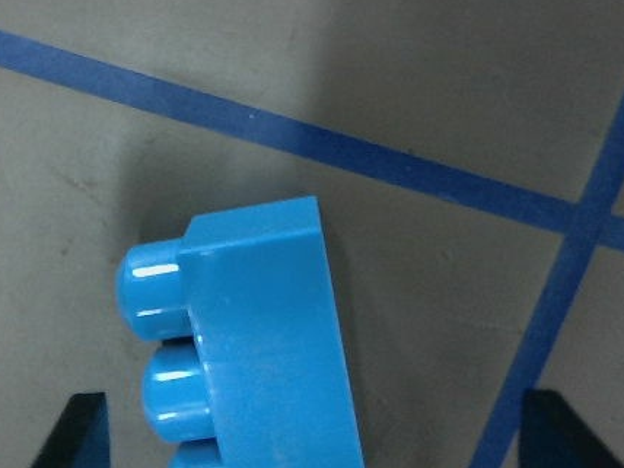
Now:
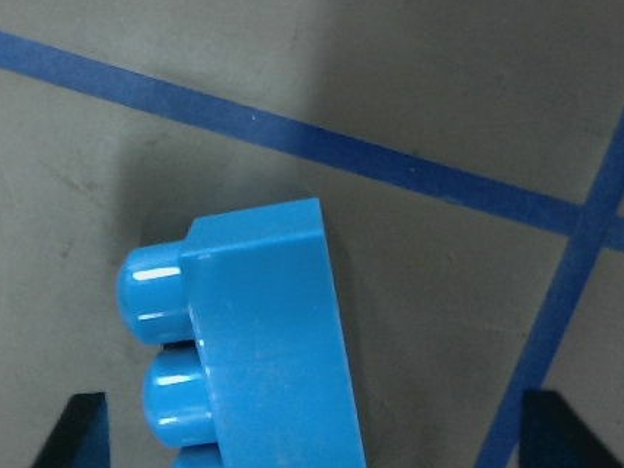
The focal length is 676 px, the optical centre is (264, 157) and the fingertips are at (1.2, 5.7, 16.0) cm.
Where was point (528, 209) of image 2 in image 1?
[523, 207]
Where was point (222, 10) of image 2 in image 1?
[220, 10]
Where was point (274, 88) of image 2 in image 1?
[272, 87]
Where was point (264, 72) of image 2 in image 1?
[262, 71]
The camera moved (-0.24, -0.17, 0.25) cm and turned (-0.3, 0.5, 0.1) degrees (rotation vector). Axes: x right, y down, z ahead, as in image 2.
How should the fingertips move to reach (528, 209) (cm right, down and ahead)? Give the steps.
Match in image 1: (523, 207)
Lens distortion: small
Corrected for the turn = (523, 207) rotated by (0.3, -0.5, -0.1) degrees = (516, 203)
Shift in x = 516 - 528 = -12 px
Pixels from centre = 516 - 264 = 252 px
Depth = (focal length * move right - pixels from centre * move ahead) / shift = (676 * (-0.24) - 252 * 0.25) / (-12) = (-162.24 - 63) / (-12) = -225.24 / (-12) = 18.8 cm
Right of the camera = (x - centre x) * depth / focal length = (528 - 264) * 18.8 / 676 = 7.3 cm
Down from the camera = (y - centre y) * depth / focal length = (209 - 157) * 18.8 / 676 = 1.4 cm
Offset = (right, down, depth) - fingertips = (7.3, 1.4, 18.8) - (1.2, 5.7, 16.0) = (6.1, -4.3, 2.8) cm
If I closed now, would that point be between the fingertips? no
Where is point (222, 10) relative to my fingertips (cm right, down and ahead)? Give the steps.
Match in image 1: (220, 10)
Lens distortion: small
Corrected for the turn = (220, 10) rotated by (0.3, -0.5, -0.1) degrees = (214, 6)
Shift in x = 214 - 222 = -8 px, too small to triangulate
Depth by eye ≈ 18.5 cm
Right of the camera = (x - centre x) * depth / focal length = (222 - 264) * 18.5 / 676 = -1.1 cm
Down from the camera = (y - centre y) * depth / focal length = (10 - 157) * 18.5 / 676 = -4.0 cm
Offset = (right, down, depth) - fingertips = (-1.1, -4.0, 18.5) - (1.2, 5.7, 16.0) = (-2.3, -9.7, 2.5) cm
If I closed now, would that point be between the fingertips? no
